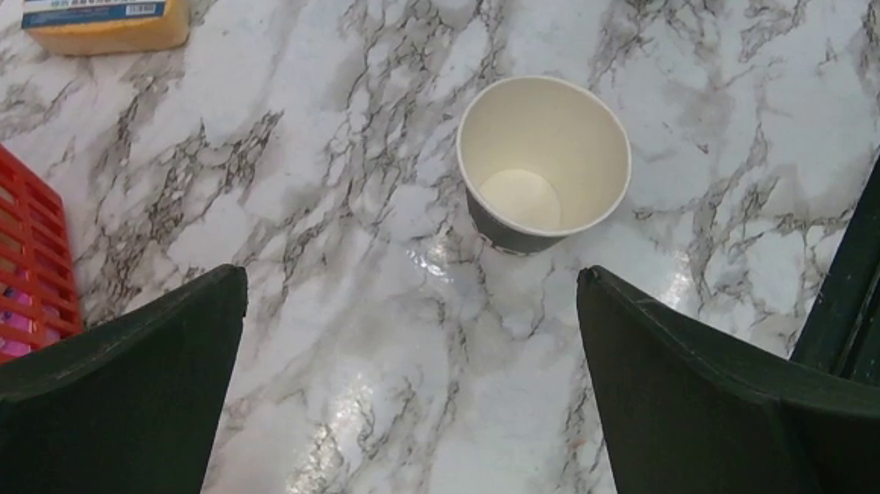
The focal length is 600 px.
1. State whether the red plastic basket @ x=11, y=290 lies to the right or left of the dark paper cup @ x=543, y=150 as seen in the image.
Left
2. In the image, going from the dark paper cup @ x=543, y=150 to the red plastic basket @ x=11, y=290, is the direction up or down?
Down
